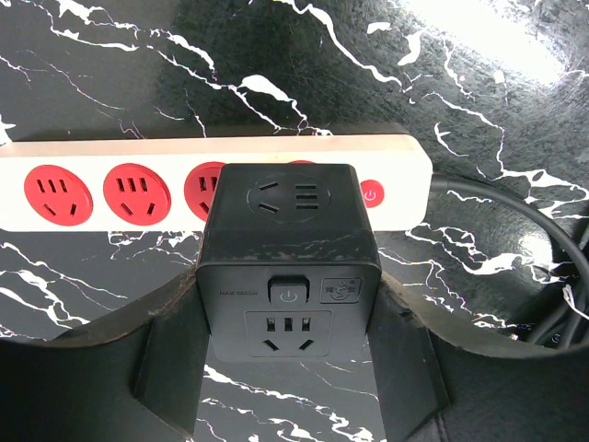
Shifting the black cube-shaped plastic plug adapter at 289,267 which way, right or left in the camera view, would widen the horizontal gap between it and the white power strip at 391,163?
left

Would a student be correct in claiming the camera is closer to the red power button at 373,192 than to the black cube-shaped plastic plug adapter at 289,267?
no

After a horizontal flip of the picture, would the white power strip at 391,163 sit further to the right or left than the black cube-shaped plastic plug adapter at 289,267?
left

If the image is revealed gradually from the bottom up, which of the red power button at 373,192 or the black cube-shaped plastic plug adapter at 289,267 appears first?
the black cube-shaped plastic plug adapter

